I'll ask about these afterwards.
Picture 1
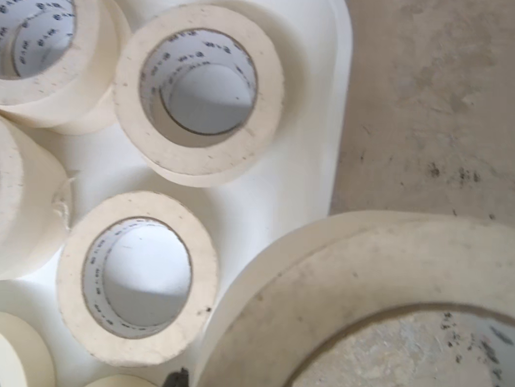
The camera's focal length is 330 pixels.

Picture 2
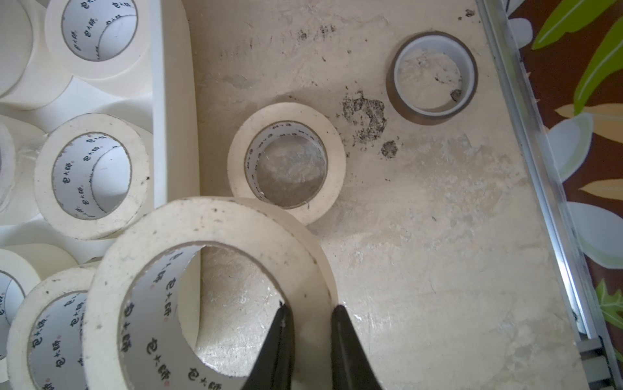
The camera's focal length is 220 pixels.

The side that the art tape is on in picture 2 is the right.
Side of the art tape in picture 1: left.
